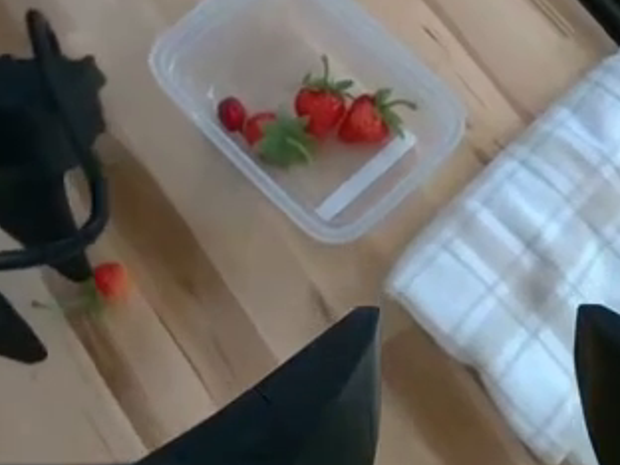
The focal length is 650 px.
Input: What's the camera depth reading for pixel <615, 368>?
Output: 3.2 in
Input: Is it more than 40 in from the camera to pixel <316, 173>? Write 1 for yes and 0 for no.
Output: 0
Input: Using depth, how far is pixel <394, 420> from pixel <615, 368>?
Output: 12.5 in
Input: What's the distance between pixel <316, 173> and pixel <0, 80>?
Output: 7.6 in
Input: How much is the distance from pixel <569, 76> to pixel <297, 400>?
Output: 16.7 in
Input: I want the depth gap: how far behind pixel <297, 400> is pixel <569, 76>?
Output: 14.1 in
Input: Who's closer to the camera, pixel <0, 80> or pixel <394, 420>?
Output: pixel <0, 80>
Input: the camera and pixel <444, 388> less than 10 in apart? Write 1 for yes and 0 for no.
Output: 0
